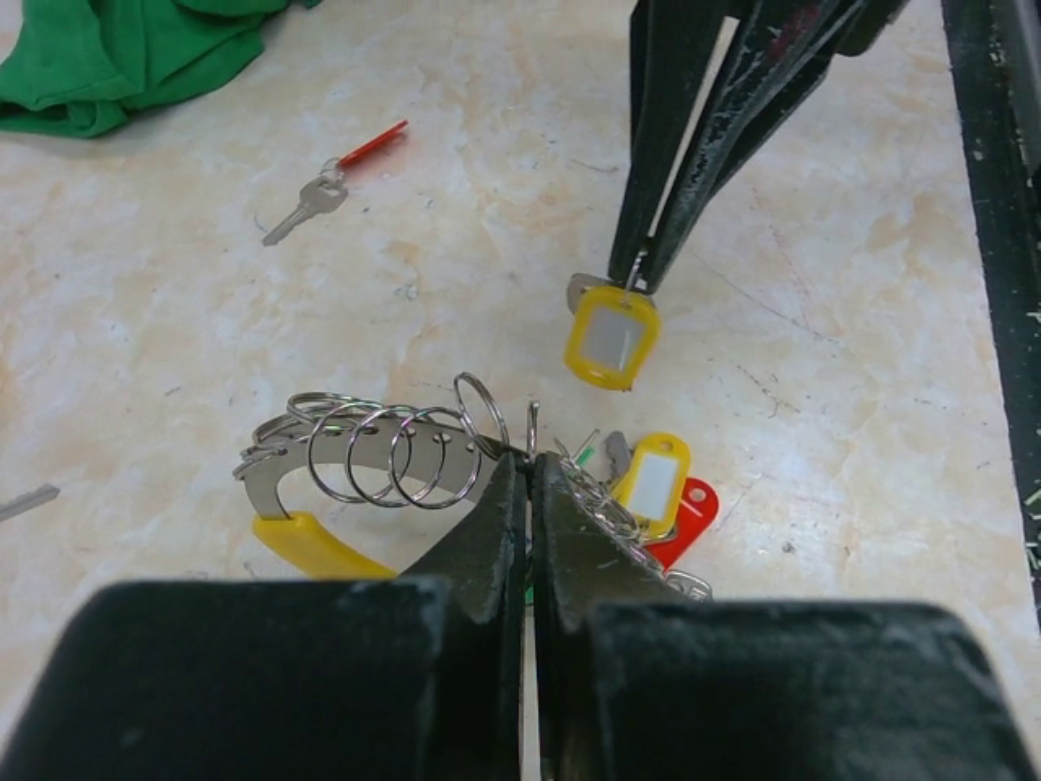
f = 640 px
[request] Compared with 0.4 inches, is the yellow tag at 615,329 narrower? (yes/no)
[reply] no
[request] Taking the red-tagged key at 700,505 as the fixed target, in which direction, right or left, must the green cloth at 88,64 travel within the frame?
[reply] right
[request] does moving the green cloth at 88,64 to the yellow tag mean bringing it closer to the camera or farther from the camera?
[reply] closer
